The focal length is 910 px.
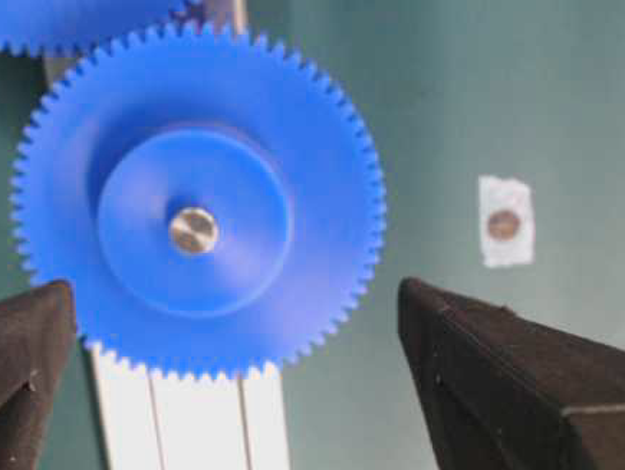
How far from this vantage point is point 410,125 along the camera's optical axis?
0.312 m

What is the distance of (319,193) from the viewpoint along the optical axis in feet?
0.799

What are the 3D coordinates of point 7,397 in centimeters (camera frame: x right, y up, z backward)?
(-4.5, -2.4, -13.1)

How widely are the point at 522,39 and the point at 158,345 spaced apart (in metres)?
0.155

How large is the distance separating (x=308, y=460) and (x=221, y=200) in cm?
14.9

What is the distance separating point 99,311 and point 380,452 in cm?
14.3

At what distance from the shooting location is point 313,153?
24.0 centimetres

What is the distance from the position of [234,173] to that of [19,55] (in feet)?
0.362

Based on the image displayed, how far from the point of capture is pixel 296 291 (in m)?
0.251

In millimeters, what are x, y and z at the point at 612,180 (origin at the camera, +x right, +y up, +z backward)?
(103, 19, -320)

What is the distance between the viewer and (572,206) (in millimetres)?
323

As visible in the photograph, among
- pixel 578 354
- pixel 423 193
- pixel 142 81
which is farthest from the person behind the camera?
pixel 423 193

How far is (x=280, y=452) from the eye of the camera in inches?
13.16

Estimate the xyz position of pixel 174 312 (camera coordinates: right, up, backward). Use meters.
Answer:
(-0.037, -0.021, -0.246)

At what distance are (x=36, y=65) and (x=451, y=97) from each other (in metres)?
0.139

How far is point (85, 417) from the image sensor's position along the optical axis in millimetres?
339

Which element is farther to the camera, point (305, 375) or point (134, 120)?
point (305, 375)

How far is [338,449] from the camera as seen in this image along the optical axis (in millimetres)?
348

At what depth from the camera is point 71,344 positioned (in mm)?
163

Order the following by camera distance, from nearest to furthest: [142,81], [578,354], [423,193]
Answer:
1. [578,354]
2. [142,81]
3. [423,193]

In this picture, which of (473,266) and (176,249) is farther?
(473,266)

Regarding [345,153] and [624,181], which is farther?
[624,181]

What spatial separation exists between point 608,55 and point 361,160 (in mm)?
114
